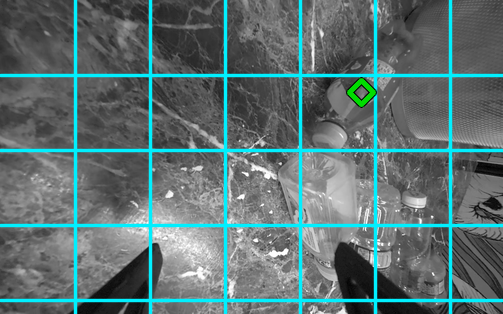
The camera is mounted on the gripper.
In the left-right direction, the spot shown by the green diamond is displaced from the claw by 116 mm right.
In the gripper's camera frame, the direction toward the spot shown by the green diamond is up.
